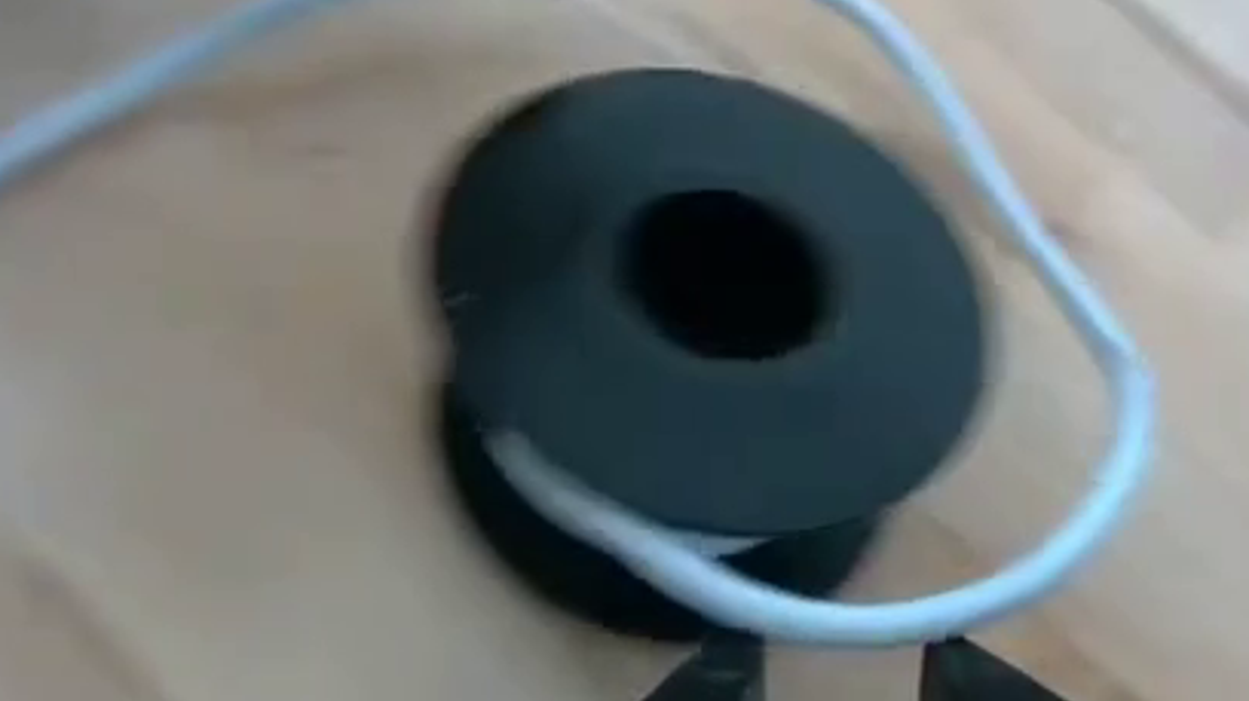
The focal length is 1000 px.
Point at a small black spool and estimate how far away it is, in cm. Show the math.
Position in the image: (699, 277)
Edge pixels: (452, 371), (980, 328)
Apparent span = √((980 - 452)² + (371 - 328)²) = 530 px
Physical span ≈ 6.1 cm
Distance from the camera = focal length · physical span / apparent span = 1000 · 6.1 / 530 = 11.5 cm
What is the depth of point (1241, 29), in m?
0.21
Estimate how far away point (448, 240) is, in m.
0.11
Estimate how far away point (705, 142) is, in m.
0.12
